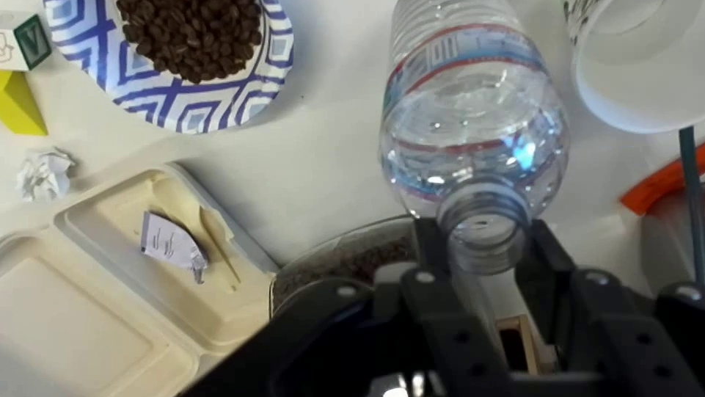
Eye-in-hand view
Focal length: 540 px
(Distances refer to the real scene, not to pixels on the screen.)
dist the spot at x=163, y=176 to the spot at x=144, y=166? about 0.03 metres
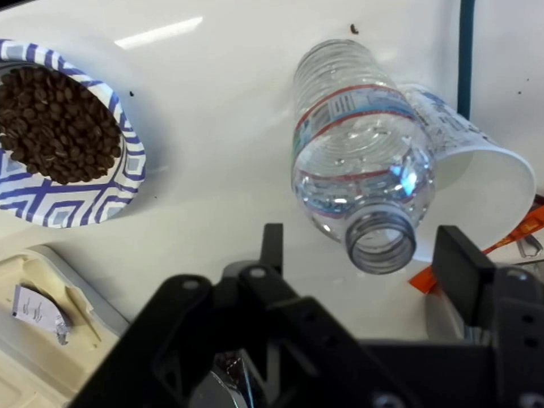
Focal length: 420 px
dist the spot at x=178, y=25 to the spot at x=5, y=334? about 0.39 metres
